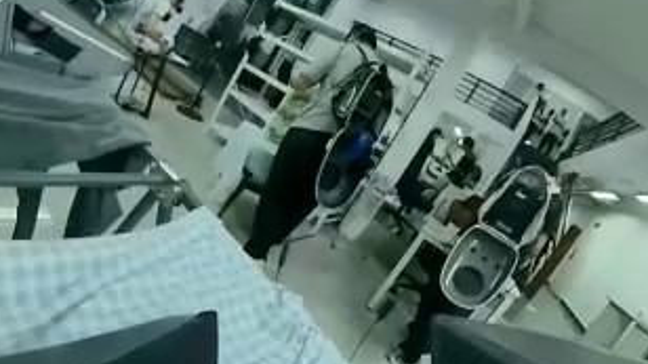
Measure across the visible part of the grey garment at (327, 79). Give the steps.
Physical size ≈ 57.1 cm
Edge pixels: (301, 126), (349, 43)
Size in the image = sqrt((349 - 301)^2 + (126 - 43)^2) = 96 px
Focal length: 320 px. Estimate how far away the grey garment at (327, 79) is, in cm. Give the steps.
Distance = focal length * physical size / size in the image = 320 * 57.1 / 96 = 190.3 cm
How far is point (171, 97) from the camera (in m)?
4.44
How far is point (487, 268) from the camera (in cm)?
151.1
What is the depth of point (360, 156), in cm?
185.0
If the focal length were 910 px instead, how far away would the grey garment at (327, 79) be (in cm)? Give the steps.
Distance = focal length * physical size / size in the image = 910 * 57.1 / 96 = 541.3 cm
